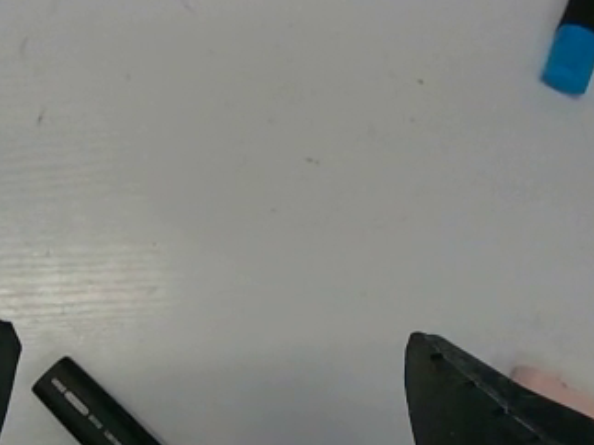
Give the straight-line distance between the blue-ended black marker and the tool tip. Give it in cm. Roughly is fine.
I estimate 35 cm.
